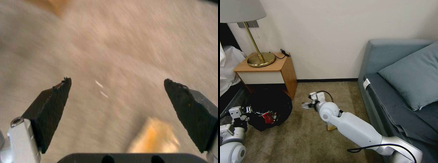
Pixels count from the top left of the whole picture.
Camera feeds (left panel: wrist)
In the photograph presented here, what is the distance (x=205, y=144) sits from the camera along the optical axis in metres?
0.074

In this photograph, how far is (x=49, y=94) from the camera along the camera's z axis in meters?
0.086

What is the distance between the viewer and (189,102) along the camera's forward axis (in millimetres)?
87

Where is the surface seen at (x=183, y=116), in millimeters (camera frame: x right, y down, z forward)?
(63, 22, 93)

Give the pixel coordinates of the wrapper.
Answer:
(155, 138)

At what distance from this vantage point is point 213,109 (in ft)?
0.246

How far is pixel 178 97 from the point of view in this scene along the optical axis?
0.325 feet

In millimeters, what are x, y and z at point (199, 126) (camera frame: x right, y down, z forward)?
(64, 24, 79)

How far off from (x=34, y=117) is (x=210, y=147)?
114mm

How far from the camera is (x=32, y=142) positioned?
6.1cm

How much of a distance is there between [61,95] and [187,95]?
106mm

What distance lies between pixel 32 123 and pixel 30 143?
0.037 ft

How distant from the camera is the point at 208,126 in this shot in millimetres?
72

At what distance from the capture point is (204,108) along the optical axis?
0.245 feet
